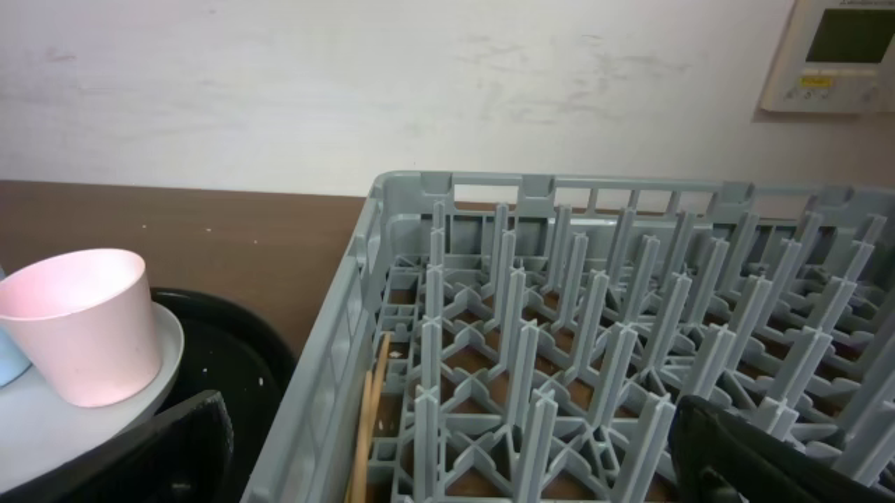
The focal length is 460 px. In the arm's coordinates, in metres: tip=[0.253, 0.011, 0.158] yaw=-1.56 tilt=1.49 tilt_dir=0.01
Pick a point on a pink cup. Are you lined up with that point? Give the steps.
Pink cup: pixel (98, 347)
Spot straight below the gripper: below the image
Gap right in the image ≈ -0.205 m
Gap up in the image ≈ 0.139 m
Image right, in the arm's axes = (cos(yaw), sin(yaw)) = (cos(-1.56), sin(-1.56)) = (0.011, -1.000)
Image up, in the arm's axes = (-sin(yaw), cos(yaw)) = (1.000, 0.011)
Move = gap right × image right + gap up × image up = -0.205 × (0.011, -1.000) + 0.139 × (1.000, 0.011) = (0.137, 0.207) m
New position = tip + move = (0.253, 0.011) + (0.137, 0.207) = (0.390, 0.218) m
Distance to move = √(0.137² + 0.207²) = 0.248 m
Lined up (within 0.02 m)? 0.248 ≥ 0.02, so no
